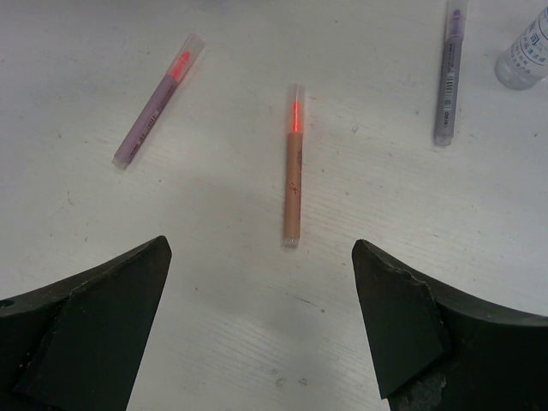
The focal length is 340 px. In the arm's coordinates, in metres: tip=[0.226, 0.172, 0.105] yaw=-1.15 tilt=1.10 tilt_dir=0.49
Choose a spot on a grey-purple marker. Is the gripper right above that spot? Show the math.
Grey-purple marker: pixel (446, 115)
Where the gripper would land: (280, 260)
Gap right in the picture ≈ 0.117 m
Gap up in the picture ≈ 0.101 m
Picture right, in the arm's axes = (cos(yaw), sin(yaw)) = (cos(-1.15), sin(-1.15)) = (0.408, -0.913)
Picture up, in the arm's axes = (-sin(yaw), cos(yaw)) = (0.913, 0.408)
Move = gap right × picture right + gap up × picture up = 0.117 × (0.408, -0.913) + 0.101 × (0.913, 0.408) = (0.140, -0.066) m
Goal = tip + move = (0.226, 0.172) + (0.140, -0.066) = (0.366, 0.106) m
Distance to move = √(0.140² + (-0.066)²) = 0.155 m
Lined up (within 0.02 m)? 0.155 ≥ 0.02, so no
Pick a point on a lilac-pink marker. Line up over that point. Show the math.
Lilac-pink marker: pixel (193, 46)
Where the gripper would land: (280, 260)
Gap right in the picture ≈ -0.071 m
Gap up in the picture ≈ 0.171 m
Picture right, in the arm's axes = (cos(yaw), sin(yaw)) = (cos(-1.15), sin(-1.15)) = (0.408, -0.913)
Picture up, in the arm's axes = (-sin(yaw), cos(yaw)) = (0.913, 0.408)
Move = gap right × picture right + gap up × picture up = -0.071 × (0.408, -0.913) + 0.171 × (0.913, 0.408) = (0.127, 0.135) m
Goal = tip + move = (0.226, 0.172) + (0.127, 0.135) = (0.353, 0.307) m
Distance to move = √(0.127² + 0.135²) = 0.185 m
Lined up to begin with (within 0.02 m)? 0.185 ≥ 0.02, so no
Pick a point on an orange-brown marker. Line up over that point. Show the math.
Orange-brown marker: pixel (295, 126)
Where the gripper would land: (280, 260)
Gap right in the picture ≈ 0.012 m
Gap up in the picture ≈ 0.097 m
Picture right, in the arm's axes = (cos(yaw), sin(yaw)) = (cos(-1.15), sin(-1.15)) = (0.408, -0.913)
Picture up, in the arm's axes = (-sin(yaw), cos(yaw)) = (0.913, 0.408)
Move = gap right × picture right + gap up × picture up = 0.012 × (0.408, -0.913) + 0.097 × (0.913, 0.408) = (0.093, 0.029) m
Goal = tip + move = (0.226, 0.172) + (0.093, 0.029) = (0.319, 0.201) m
Distance to move = √(0.093² + 0.029²) = 0.097 m
Lined up to begin with (within 0.02 m)? 0.097 ≥ 0.02, so no
